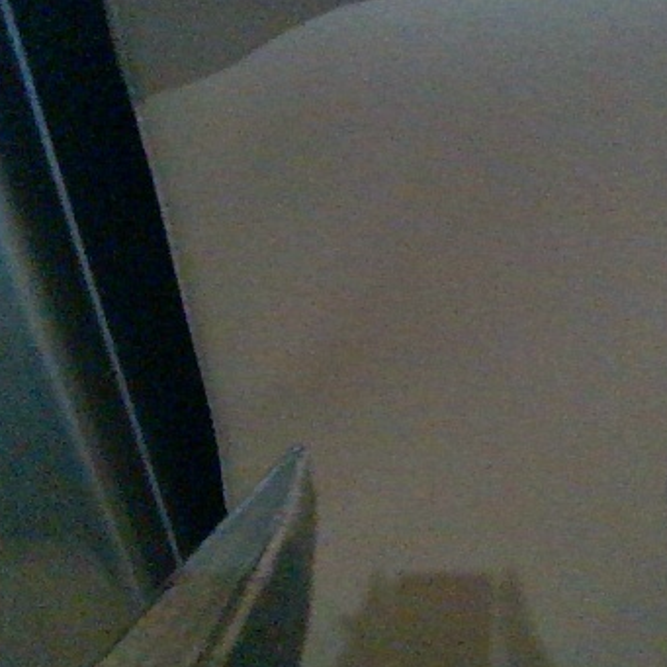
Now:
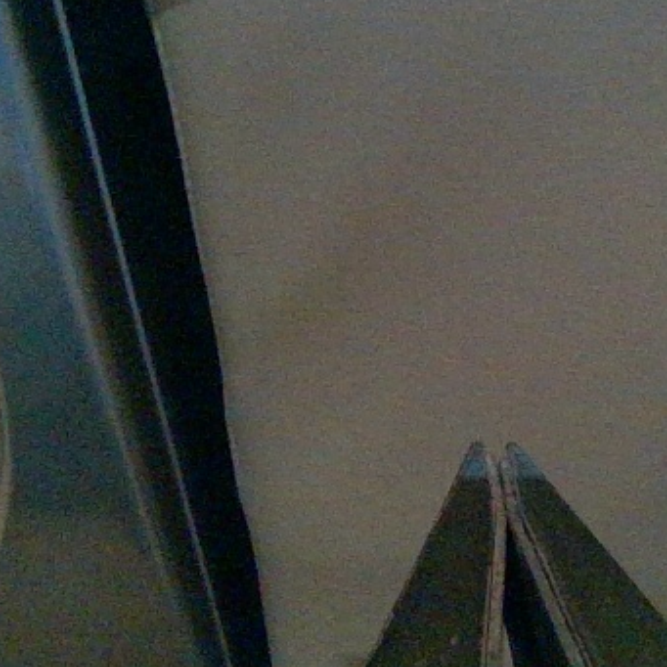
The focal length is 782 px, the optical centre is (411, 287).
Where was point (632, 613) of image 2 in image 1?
on the gripper
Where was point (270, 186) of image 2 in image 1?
[265, 269]
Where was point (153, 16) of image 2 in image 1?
[135, 101]
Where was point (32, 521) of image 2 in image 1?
[25, 604]
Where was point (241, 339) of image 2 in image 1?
[237, 416]
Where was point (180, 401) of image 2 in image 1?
[175, 475]
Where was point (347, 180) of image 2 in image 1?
[345, 262]
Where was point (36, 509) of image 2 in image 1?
[28, 593]
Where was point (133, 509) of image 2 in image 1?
[131, 590]
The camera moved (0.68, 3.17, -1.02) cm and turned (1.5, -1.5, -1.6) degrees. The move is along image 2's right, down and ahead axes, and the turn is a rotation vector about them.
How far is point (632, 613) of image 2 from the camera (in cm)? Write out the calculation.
In image 1: it moves with the camera, so can't triangulate
Depth by eye ≈ 7.2 cm
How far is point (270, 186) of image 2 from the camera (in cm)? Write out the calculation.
In image 1: (265, 269)
Lens distortion: small
With the camera's turn undone = (265, 269) rotated by (-1.5, 1.5, 1.6) degrees = (286, 286)
Parallax in y = 286 - 186 = 100 px
Pixels from centre = 286 - 287 = -1 px
Depth = (focal length * move down - pixels from centre * move ahead) / parallax = (782 * 3.17 - (-1) * (-1.02)) / 100 = (2478.94 - 1.02) / 100 = 2477.92 / 100 = 24.8 cm
